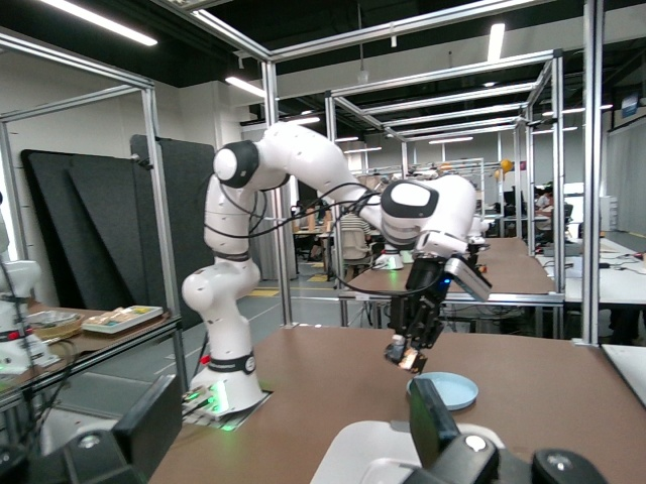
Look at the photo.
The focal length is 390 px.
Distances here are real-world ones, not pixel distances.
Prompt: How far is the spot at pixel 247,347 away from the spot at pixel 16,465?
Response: The distance of the spot at pixel 247,347 from the spot at pixel 16,465 is about 94.2 cm.

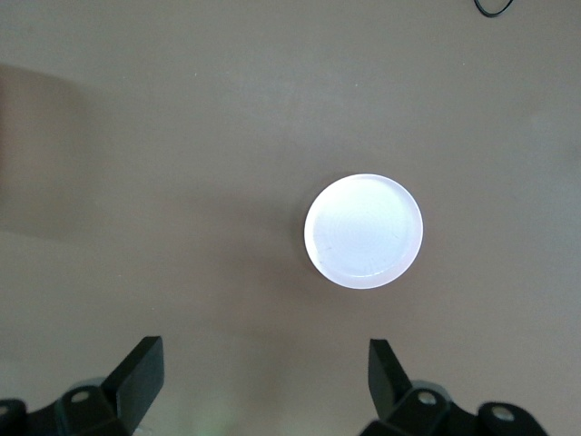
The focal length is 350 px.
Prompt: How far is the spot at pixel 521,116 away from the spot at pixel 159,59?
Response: The distance of the spot at pixel 521,116 from the spot at pixel 159,59 is about 55.3 cm.

